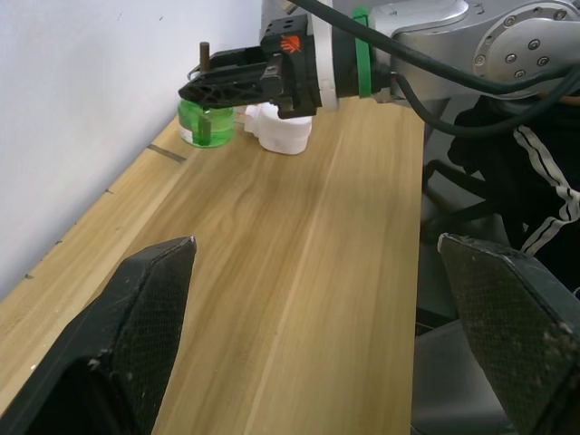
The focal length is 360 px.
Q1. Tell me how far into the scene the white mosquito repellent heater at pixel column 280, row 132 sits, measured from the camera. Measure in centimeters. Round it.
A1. 39 centimeters.

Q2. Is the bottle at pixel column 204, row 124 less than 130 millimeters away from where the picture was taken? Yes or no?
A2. No.

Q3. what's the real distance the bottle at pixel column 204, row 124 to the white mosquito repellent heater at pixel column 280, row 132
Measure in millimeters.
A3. 143 millimeters.

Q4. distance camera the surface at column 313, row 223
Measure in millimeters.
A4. 331 millimeters.

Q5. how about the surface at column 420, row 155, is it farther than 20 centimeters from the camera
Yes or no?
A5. Yes.

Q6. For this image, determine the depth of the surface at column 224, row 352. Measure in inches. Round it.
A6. 10 inches.

